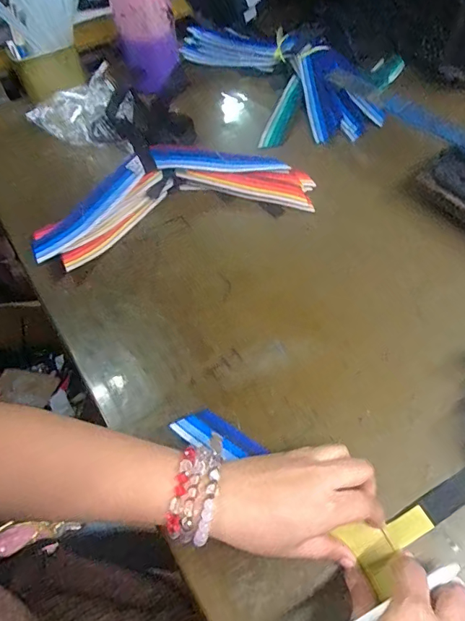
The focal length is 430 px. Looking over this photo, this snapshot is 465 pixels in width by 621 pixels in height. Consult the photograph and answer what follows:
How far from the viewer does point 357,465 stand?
1.076ft

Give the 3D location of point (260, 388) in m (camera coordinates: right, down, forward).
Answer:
(0.027, 0.074, 0.418)

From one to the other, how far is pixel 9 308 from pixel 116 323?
2.717 feet

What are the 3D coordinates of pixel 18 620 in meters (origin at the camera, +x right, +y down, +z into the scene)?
(-0.107, 0.155, 0.225)

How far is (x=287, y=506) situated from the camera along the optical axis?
30.1cm

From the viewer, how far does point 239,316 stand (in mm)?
468

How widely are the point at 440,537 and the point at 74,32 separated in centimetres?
87.8

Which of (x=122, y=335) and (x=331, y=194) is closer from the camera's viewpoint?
(x=122, y=335)

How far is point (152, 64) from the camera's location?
2.268 feet

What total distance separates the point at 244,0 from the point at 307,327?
707 millimetres

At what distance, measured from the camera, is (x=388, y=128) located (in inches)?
24.69

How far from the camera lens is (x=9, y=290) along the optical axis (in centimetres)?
146.1

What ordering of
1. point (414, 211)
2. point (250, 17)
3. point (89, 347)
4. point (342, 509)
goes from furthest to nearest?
point (250, 17)
point (414, 211)
point (89, 347)
point (342, 509)

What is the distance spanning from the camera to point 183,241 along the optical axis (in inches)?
21.10

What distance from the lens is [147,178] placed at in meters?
0.568

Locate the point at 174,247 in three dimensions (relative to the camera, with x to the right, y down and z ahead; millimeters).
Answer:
(-72, -78, 532)

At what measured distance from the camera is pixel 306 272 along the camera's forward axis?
1.635ft

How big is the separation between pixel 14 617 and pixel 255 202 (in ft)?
1.556

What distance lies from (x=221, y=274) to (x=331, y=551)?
0.960 ft

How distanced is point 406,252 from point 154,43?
1.723ft

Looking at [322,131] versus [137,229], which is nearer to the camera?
[137,229]

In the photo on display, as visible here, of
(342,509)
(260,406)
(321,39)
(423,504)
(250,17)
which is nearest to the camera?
(342,509)

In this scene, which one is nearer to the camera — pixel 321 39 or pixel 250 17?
pixel 321 39
